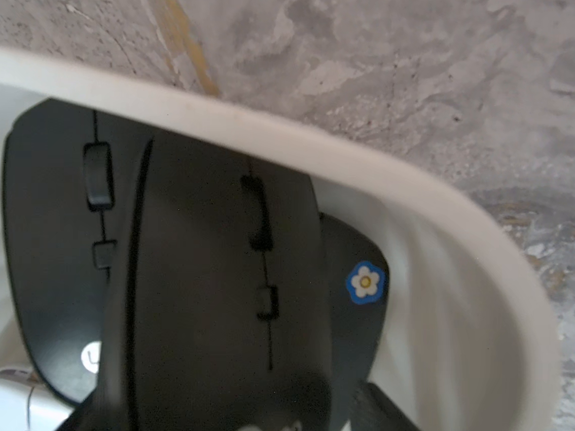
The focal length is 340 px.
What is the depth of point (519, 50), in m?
0.097
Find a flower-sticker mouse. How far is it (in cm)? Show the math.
Pixel: (365, 280)
Edges: (365, 261), (365, 303)
Size in the image = 303 - 261 = 42 px
Actual size ~ 1.3 cm
Depth = focal length * actual size / size in the image = 340 * 1.3 / 42 = 10.5 cm
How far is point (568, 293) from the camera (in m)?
0.119
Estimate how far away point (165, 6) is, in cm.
11.2
